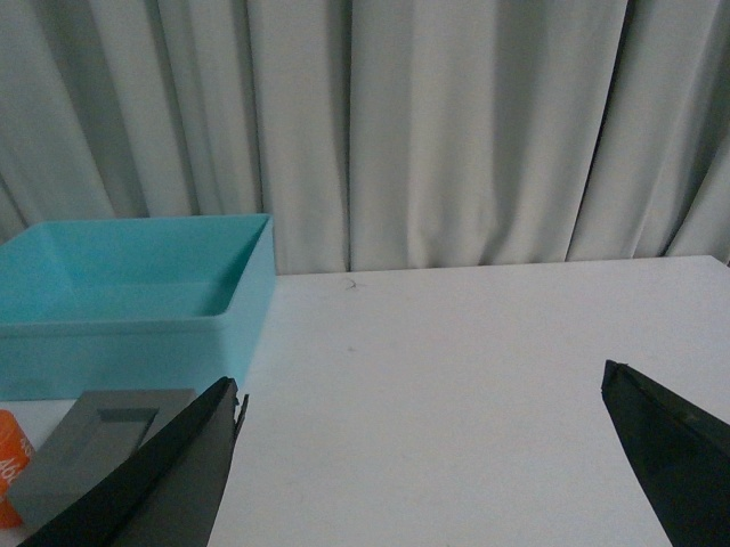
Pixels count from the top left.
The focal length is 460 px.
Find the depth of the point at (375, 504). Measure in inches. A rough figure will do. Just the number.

14

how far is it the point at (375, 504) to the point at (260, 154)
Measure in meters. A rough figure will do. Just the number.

0.41

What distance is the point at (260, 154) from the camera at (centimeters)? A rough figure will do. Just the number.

55

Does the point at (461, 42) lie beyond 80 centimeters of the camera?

No.

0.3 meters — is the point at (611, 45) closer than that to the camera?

No.

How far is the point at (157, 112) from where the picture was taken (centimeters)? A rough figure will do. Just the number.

52

